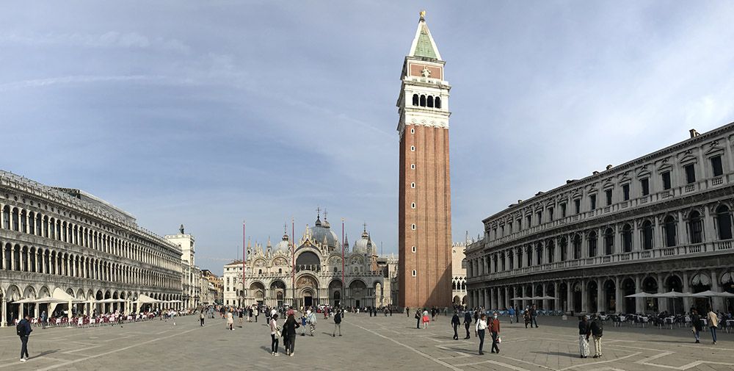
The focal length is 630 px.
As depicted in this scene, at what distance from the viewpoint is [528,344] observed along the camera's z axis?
2681 cm

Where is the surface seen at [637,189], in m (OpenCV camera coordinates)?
(18.89, 0.26, 44.25)

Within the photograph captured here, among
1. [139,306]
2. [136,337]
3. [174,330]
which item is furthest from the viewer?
[139,306]

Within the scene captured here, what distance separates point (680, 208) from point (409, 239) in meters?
42.8

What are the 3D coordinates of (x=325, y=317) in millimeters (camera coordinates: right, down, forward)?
(-4167, 13203, 63656)

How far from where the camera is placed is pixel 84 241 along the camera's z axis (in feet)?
195

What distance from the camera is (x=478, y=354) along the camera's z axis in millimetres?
22844

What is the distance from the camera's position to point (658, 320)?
36156 millimetres

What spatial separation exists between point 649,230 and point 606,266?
16.5 ft

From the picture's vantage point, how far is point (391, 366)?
763 inches

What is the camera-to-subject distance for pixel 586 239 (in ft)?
164

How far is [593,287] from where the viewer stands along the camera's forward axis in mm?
49500

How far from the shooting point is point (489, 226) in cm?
7494

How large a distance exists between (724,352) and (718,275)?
53.9 ft

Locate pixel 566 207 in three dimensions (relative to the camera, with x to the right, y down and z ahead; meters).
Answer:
(17.02, 1.88, 54.09)

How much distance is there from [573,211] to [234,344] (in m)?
33.9

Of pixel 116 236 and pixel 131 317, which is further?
pixel 116 236

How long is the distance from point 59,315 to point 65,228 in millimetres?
7425

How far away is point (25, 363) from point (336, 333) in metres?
18.4

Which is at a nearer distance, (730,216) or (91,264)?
(730,216)

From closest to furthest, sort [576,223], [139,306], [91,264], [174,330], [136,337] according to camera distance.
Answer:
[136,337], [174,330], [576,223], [91,264], [139,306]

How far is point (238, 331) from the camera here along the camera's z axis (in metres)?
39.6
